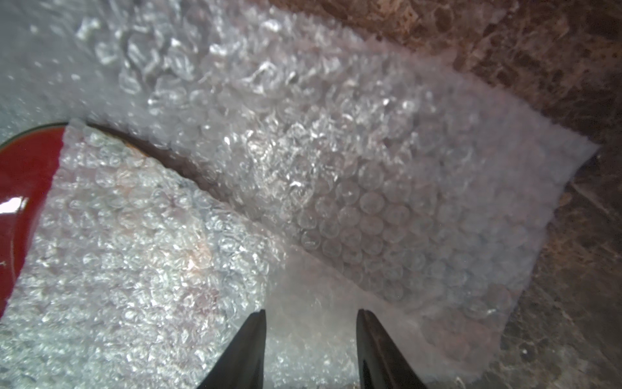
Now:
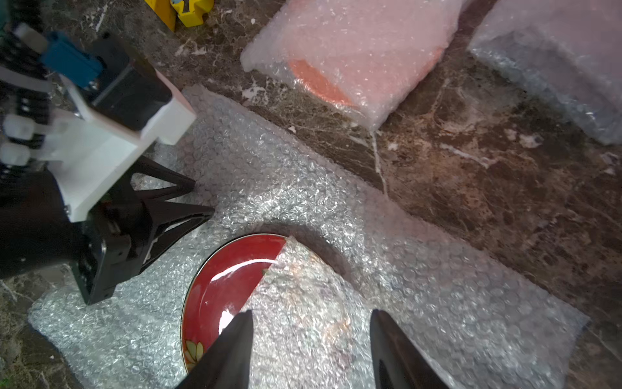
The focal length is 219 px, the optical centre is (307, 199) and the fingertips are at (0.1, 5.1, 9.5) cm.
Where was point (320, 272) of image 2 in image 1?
[153, 176]
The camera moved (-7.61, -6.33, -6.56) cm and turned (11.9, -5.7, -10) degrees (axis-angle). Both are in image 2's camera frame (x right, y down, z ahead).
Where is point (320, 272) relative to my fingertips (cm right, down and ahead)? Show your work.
Match in image 1: (153, 176)
Lens distortion: small
With the camera's turn undone = (153, 176) rotated by (-11.9, 5.7, 10) degrees = (187, 199)
Disparity in x = 187 - 320 = -133 px
Pixels from centre = 187 - 307 = -120 px
Depth = (focal length * move right - pixels from centre * move ahead) / disparity = (219 * (-7.61) - (-120) * (-6.56)) / (-133) = (-1666.59 - 787.2) / (-133) = -2453.79 / (-133) = 18.4 cm
Right of the camera ~ 1.1 cm
Down from the camera ~ 5.7 cm
From the fingertips = (right, down, depth) - fingertips = (1.1, 5.7, 18.4) - (0.1, 5.1, 9.5) = (1.0, 0.6, 8.9) cm
Between the fingers? no
